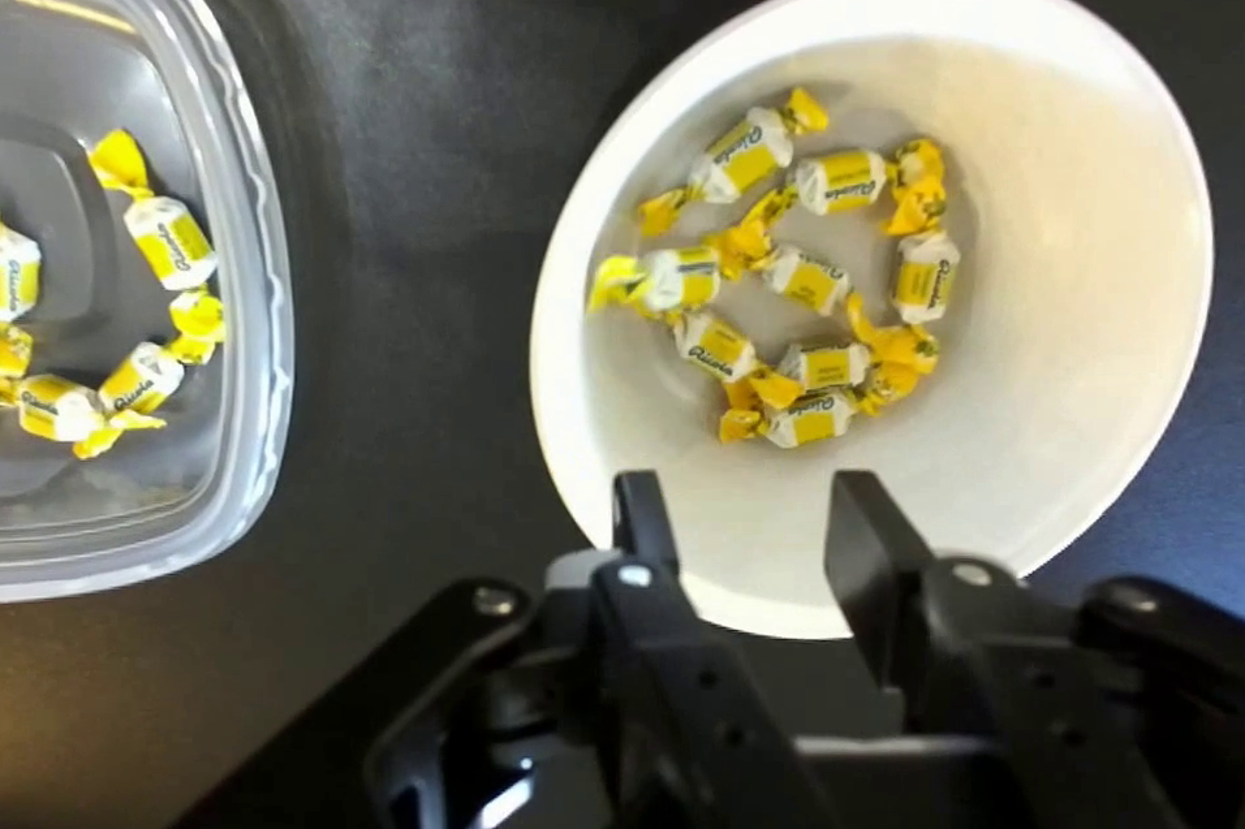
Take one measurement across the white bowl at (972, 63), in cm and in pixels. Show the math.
Actual size ≈ 15.7 cm
Edge pixels: (534, 309), (1206, 309)
Size in the image = 1206 - 534 = 672 px
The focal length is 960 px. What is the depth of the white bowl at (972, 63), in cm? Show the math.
Depth = focal length * actual size / size in the image = 960 * 15.7 / 672 = 22.4 cm
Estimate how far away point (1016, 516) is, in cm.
25.8
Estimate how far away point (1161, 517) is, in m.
0.35
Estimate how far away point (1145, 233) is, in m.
0.23
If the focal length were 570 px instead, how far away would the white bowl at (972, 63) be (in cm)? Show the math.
Depth = focal length * actual size / size in the image = 570 * 15.7 / 672 = 13.3 cm
